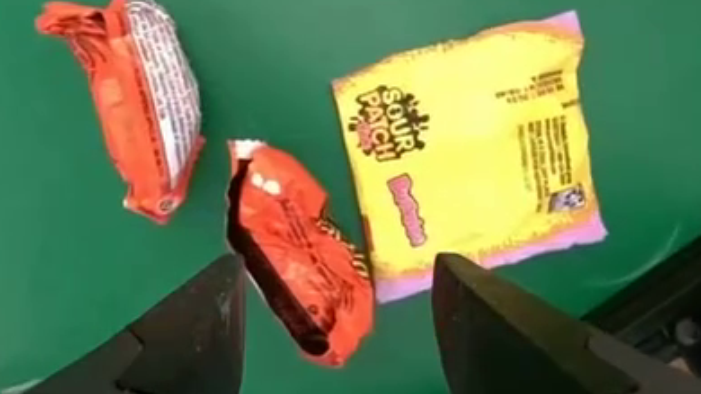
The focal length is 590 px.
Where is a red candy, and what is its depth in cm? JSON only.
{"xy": [297, 274], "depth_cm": 17.4}
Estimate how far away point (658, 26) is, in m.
0.187
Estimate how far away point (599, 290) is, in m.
0.201
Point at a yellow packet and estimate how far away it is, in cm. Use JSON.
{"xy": [471, 157], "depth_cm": 18.4}
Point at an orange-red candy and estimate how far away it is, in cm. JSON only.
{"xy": [135, 76], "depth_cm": 15.9}
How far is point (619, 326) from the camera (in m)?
0.195
